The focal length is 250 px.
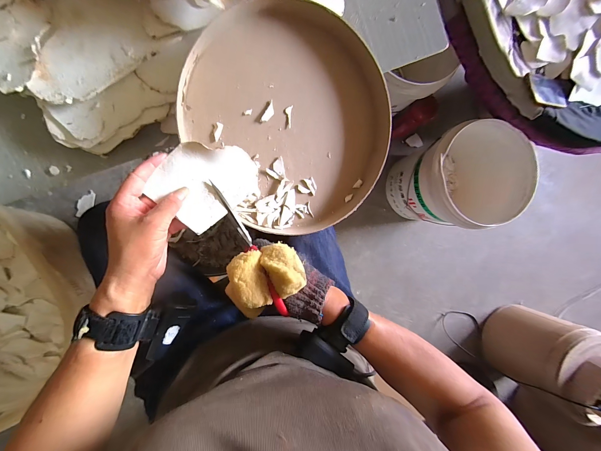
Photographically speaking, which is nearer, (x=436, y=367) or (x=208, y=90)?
(x=436, y=367)

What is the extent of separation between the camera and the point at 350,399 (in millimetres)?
200

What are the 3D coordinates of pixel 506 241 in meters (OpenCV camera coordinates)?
(0.827, 0.064, 1.019)

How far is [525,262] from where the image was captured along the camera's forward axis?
1043 millimetres

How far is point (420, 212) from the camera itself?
0.824 m

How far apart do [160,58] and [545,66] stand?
884 mm

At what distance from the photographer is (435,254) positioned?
3.345ft

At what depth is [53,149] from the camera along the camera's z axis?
13.89 inches

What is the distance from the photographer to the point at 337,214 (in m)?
0.438

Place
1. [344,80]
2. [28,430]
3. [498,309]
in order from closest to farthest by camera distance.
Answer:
[28,430], [344,80], [498,309]

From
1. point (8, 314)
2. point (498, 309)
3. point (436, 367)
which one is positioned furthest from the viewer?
point (498, 309)

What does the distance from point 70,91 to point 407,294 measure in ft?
3.544

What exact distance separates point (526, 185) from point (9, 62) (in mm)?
1061

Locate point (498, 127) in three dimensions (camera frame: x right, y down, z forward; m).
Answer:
(0.601, -0.296, 0.768)

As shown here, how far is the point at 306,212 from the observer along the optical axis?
42.4 cm

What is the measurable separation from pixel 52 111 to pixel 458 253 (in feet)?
3.958

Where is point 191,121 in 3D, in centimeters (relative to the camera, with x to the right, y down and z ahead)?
(-14.8, -14.0, 34.3)

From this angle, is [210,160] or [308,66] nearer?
[210,160]

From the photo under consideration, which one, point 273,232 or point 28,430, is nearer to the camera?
point 28,430

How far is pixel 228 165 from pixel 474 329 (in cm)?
111.9

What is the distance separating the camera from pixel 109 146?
0.351m

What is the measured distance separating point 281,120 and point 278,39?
0.100m

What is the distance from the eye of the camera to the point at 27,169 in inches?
13.76
